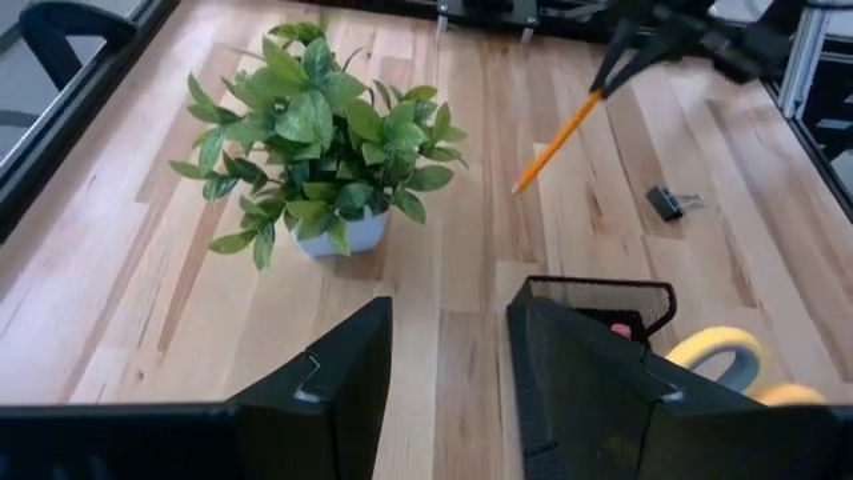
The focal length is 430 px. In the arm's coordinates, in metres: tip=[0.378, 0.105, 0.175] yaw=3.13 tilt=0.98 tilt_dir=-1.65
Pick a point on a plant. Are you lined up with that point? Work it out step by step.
Plant: at (321, 127)
Spot straight below the gripper: (417, 456)
Gap right in the image ≈ -0.056 m
Gap up in the image ≈ 0.110 m
Image right, in the arm's axes = (cos(yaw), sin(yaw)) = (cos(3.13), sin(3.13)) = (-1.000, 0.012)
Image up, in the arm's axes = (-sin(yaw), cos(yaw)) = (-0.012, -1.000)
Move = gap right × image right + gap up × image up = -0.056 × (-1.000, 0.012) + 0.110 × (-0.012, -1.000) = (0.055, -0.111) m
Goal = tip + move = (0.378, 0.105) + (0.055, -0.111) = (0.433, -0.006) m
Distance to move = √(0.055² + (-0.111)²) = 0.124 m
Lined up (within 0.02 m)? 0.124 ≥ 0.02, so no
